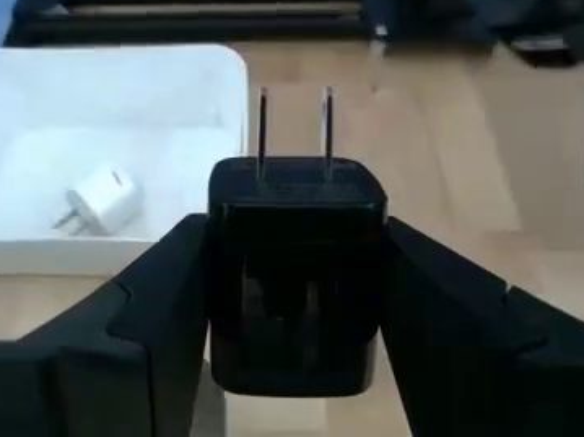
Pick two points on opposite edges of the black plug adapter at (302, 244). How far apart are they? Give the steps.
True span ≈ 3.1 cm
Opposite edges: (207, 244), (381, 244)
Apparent span = 381 - 207 = 174 px
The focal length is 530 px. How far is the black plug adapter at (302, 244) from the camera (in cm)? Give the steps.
Depth = focal length * true span / apparent span = 530 * 3.1 / 174 = 9.4 cm
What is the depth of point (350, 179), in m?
0.10
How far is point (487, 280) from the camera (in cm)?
7.6
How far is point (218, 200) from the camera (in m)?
0.09
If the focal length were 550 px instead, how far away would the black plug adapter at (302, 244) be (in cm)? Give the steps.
Depth = focal length * true span / apparent span = 550 * 3.1 / 174 = 9.8 cm
